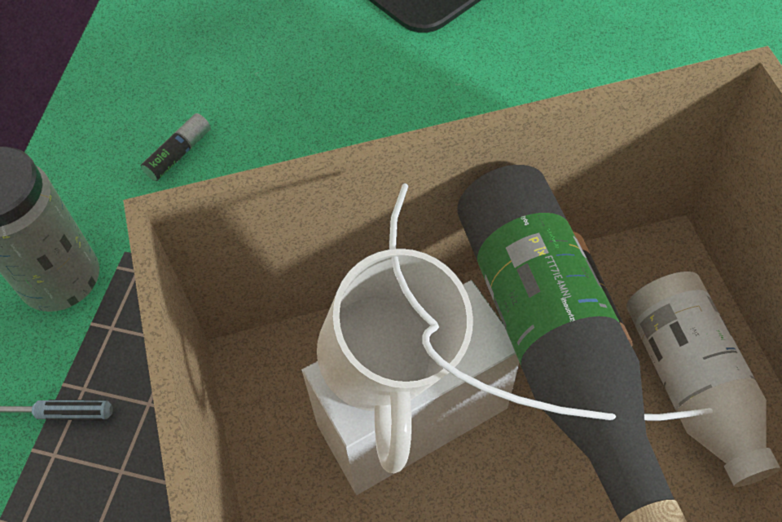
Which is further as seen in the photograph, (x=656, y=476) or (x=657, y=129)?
(x=657, y=129)

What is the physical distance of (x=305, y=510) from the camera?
0.558 metres

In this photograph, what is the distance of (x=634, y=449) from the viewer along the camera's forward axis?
0.430 meters

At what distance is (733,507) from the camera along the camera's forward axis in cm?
55.2

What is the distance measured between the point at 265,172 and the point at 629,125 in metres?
0.231

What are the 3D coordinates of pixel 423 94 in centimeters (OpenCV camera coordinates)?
(2.9, -14.4, 74.3)

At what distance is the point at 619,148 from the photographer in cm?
56.2

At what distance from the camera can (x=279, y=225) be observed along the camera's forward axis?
20.76 inches

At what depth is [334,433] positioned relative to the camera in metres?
0.503

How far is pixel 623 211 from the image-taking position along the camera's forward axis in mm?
635

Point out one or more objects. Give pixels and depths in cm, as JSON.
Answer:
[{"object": "screwdriver", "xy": [64, 409], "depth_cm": 58.7}]

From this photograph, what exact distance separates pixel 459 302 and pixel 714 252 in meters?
0.297

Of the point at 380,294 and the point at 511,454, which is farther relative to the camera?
the point at 511,454

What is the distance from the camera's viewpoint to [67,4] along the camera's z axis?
1226 mm

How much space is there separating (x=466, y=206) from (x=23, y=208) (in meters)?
0.280

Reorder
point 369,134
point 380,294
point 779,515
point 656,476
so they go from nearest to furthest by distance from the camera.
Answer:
point 656,476, point 380,294, point 779,515, point 369,134

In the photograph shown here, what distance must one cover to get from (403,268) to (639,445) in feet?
0.489

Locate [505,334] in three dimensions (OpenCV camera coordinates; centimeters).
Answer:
(6.8, 4.4, 51.3)
